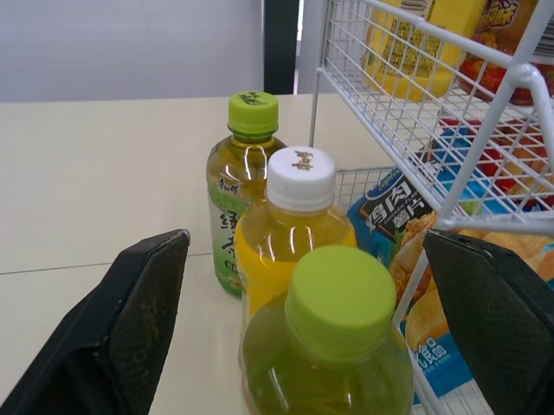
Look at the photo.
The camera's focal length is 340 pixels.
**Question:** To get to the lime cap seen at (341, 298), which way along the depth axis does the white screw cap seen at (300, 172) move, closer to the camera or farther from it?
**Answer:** Closer

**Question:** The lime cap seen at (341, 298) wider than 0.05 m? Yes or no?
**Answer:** No

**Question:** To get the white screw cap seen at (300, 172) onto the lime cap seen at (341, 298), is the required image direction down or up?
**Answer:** Down

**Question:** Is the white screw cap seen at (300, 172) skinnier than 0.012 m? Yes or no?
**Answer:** No

